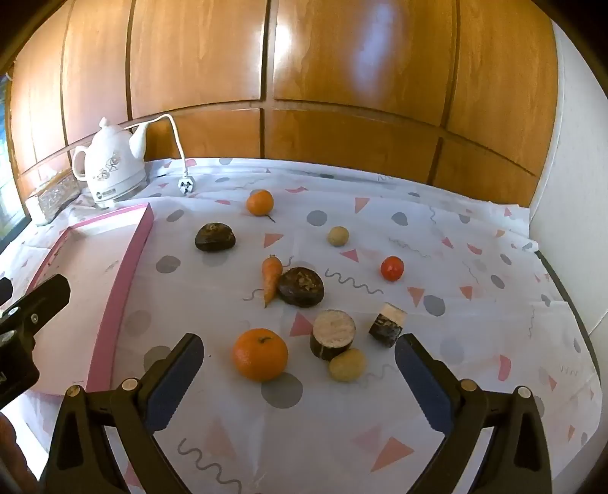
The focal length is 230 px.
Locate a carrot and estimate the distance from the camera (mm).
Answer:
[271,278], 225 mm

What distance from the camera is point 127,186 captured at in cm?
37.7

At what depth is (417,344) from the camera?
8.9 cm

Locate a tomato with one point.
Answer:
(392, 268)

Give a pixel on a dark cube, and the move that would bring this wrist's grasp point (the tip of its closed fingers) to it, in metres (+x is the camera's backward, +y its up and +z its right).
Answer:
[387,323], offset (-0.045, -0.011, 0.070)

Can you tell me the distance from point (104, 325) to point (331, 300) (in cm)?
21.2

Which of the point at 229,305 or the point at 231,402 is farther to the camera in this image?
the point at 229,305

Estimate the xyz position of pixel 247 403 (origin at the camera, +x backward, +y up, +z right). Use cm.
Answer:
(-14.0, -9.8, -3.5)

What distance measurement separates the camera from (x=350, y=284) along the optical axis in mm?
245

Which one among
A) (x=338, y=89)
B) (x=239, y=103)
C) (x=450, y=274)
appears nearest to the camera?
(x=450, y=274)

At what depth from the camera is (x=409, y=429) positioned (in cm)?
12.6

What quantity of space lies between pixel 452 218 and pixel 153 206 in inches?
20.32

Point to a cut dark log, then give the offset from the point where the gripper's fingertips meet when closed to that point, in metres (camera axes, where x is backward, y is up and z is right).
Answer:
(333,338), offset (-0.036, -0.018, 0.025)

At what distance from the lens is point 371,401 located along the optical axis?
0.479 feet

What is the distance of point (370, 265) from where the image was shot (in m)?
0.272

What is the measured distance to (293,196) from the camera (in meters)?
0.351

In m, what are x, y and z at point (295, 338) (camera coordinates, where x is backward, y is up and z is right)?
(-0.189, -0.062, -0.003)

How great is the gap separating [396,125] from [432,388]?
49.1cm

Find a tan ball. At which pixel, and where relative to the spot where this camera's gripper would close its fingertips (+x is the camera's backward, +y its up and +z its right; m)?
(347,364), offset (-0.025, -0.036, 0.034)

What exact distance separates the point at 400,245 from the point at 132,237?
35.0cm

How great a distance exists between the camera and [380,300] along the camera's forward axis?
228 mm
